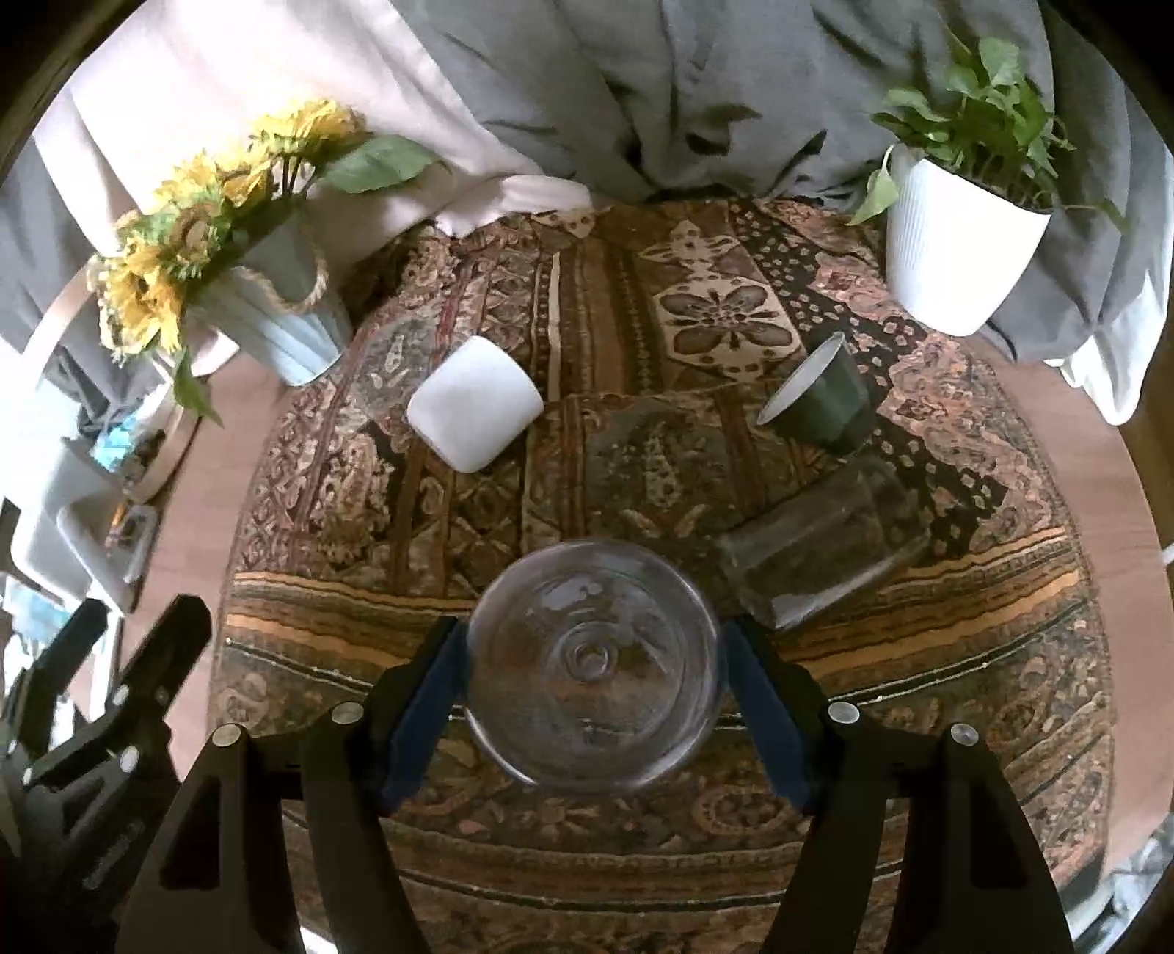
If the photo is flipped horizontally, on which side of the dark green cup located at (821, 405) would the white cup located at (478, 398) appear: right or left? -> right
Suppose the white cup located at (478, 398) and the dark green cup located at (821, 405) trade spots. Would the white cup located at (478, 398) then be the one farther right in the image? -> yes
